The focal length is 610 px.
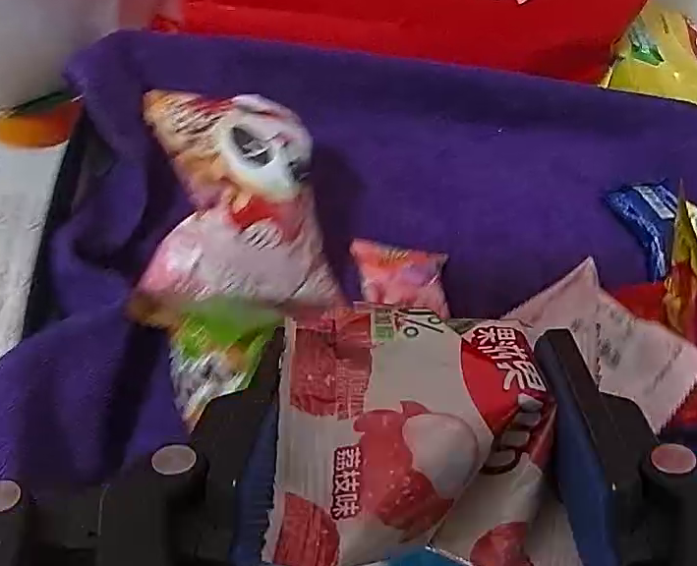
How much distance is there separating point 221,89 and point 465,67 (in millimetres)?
117

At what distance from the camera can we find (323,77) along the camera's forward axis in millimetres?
266

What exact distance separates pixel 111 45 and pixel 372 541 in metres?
0.227

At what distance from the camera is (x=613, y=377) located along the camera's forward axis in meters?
0.192

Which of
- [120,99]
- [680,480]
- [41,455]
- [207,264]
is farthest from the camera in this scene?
[120,99]

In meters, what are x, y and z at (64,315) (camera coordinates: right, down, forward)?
(-0.090, 0.013, 0.177)

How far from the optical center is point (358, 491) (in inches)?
3.74

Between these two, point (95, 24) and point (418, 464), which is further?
point (95, 24)

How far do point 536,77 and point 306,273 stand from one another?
0.552ft

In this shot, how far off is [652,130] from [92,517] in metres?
0.326

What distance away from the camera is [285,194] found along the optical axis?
0.603 ft

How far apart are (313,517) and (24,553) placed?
0.152 feet

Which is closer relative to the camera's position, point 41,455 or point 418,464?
point 418,464

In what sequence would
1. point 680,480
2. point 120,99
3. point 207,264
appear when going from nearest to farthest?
1. point 680,480
2. point 207,264
3. point 120,99

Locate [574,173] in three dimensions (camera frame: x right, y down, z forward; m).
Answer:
(0.116, -0.055, 0.292)

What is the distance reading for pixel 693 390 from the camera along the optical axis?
19.0 cm

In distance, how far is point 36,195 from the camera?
231 mm

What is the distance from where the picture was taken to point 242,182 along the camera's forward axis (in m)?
0.179

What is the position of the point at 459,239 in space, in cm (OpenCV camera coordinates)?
(4.8, -1.9, 25.9)

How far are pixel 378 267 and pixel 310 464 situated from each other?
0.134 m

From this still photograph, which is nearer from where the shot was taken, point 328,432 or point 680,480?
point 680,480

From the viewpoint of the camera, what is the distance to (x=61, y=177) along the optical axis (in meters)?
0.200

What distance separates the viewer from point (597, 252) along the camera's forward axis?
26.8 cm
